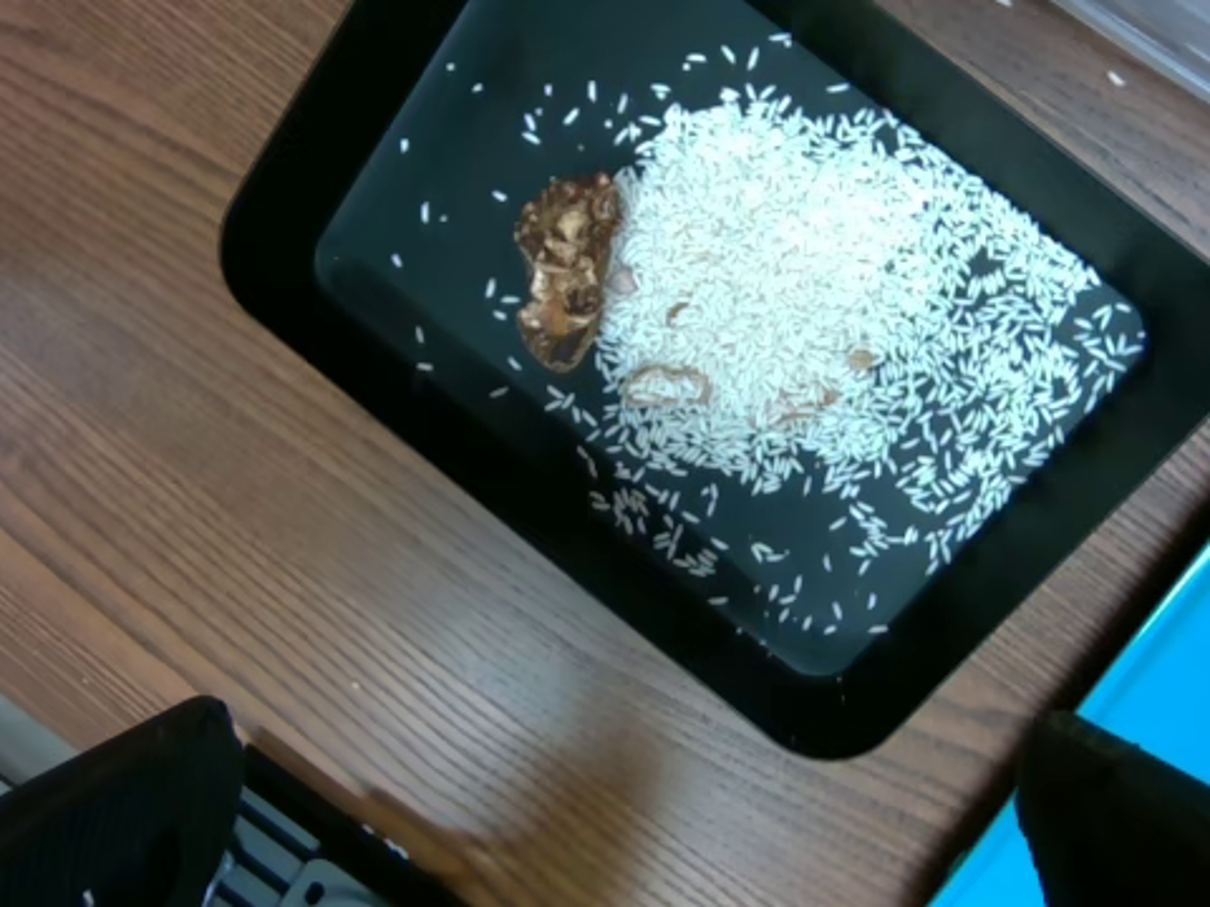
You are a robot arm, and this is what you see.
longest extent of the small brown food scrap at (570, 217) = 5.9 cm
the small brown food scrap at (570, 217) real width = 2.6 cm
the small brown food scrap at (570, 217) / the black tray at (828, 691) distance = 18.4 cm
